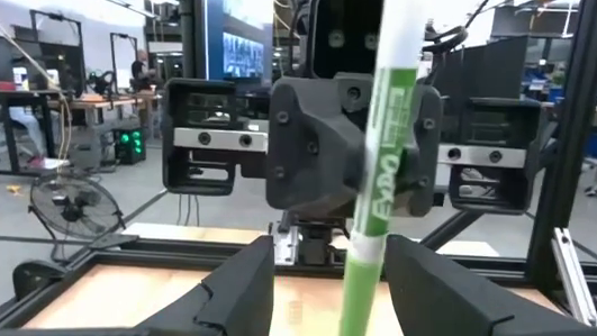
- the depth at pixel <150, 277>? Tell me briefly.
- 0.55m from the camera.
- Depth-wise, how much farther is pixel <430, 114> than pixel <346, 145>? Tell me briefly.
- Pixel <430, 114> sits 0.05m further back.
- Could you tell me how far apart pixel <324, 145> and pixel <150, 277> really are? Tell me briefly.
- 0.52m
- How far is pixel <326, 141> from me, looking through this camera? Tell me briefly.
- About 0.12m.
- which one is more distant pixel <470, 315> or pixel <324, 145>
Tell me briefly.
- Pixel <324, 145> sits farther back.
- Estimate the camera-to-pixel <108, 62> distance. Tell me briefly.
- Maybe 4.62m.
